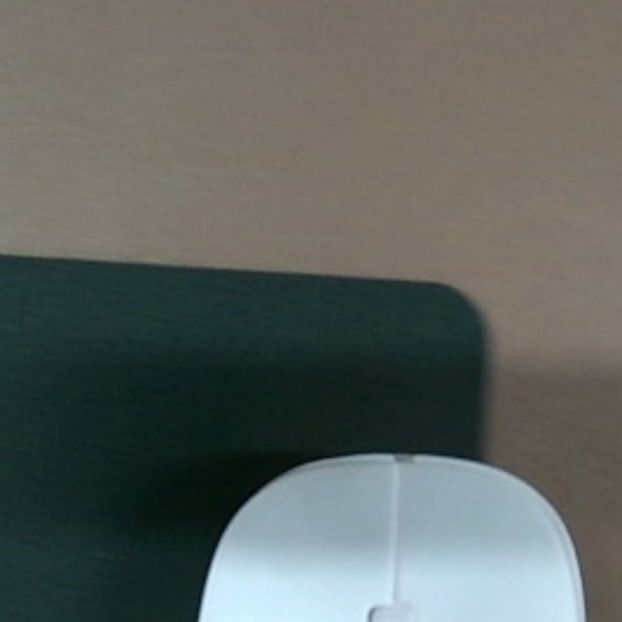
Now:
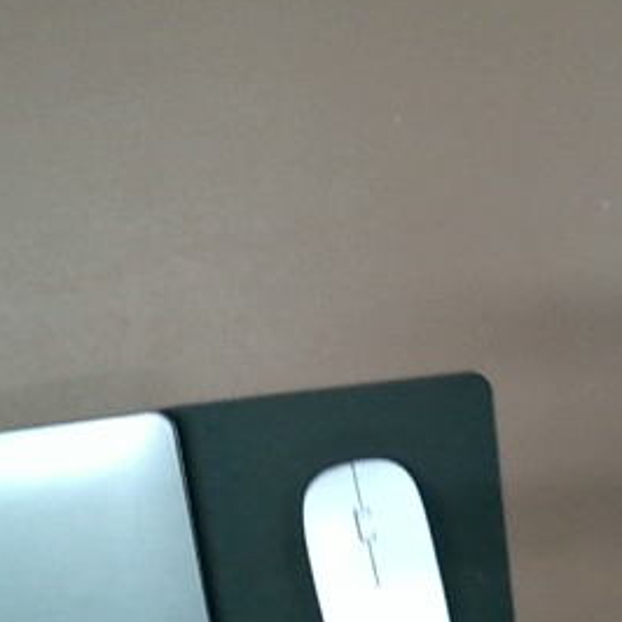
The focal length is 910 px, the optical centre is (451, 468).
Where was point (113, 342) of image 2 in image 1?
out of view
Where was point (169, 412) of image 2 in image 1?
out of view
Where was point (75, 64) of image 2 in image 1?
out of view
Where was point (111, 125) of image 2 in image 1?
out of view
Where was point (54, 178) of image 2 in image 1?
out of view
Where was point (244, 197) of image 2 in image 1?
out of view
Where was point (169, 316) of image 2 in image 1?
out of view
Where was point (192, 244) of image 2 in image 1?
out of view
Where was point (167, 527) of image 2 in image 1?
out of view
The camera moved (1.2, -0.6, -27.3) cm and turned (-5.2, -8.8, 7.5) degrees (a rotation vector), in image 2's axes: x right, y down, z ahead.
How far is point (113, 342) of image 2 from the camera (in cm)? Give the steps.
Match in image 1: out of view, so can't triangulate
Depth by eye ≈ 41.6 cm
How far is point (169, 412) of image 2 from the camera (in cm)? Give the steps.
Match in image 1: out of view, so can't triangulate
Depth by eye ≈ 42.4 cm
